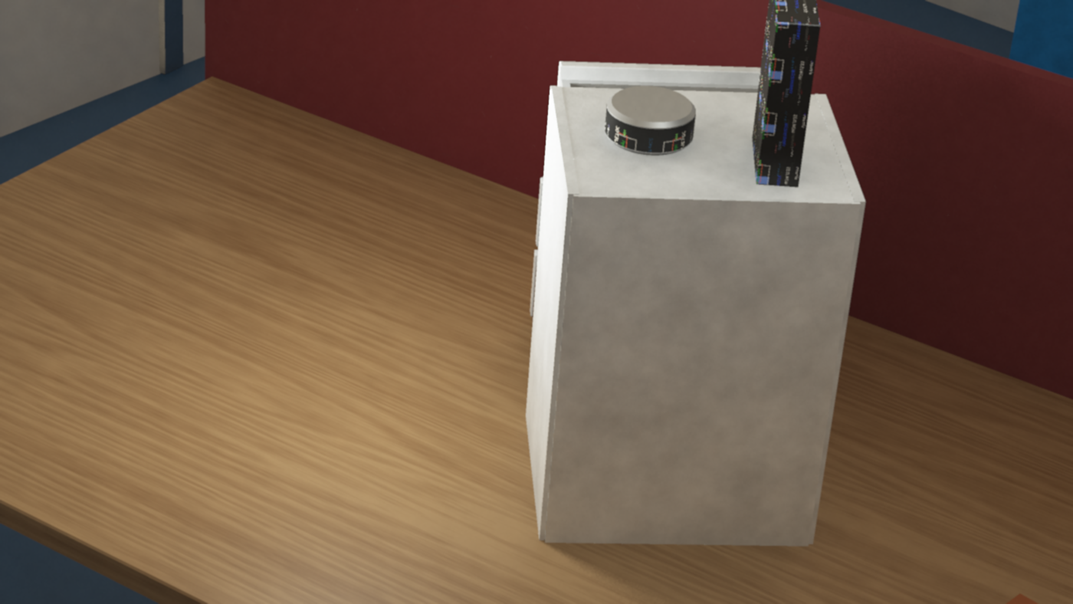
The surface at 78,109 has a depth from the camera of 5.05 metres.
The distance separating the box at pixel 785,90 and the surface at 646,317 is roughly 0.25 metres.
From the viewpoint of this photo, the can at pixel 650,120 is 2.28 metres away.
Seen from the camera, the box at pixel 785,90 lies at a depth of 2.21 metres.
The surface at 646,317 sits 2.29 metres from the camera.
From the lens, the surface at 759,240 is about 2.26 metres away.
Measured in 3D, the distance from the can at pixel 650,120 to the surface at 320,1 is 0.93 metres.
